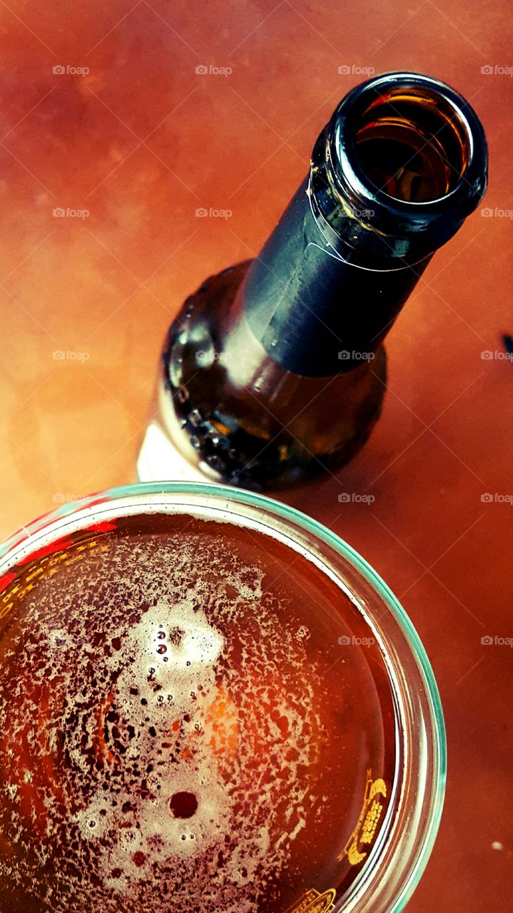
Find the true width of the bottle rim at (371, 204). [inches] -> 1.1 inches
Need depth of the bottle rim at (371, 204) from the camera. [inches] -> 7.2 inches
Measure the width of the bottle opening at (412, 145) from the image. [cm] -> 1.9 centimeters
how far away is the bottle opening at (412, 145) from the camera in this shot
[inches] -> 8.0 inches
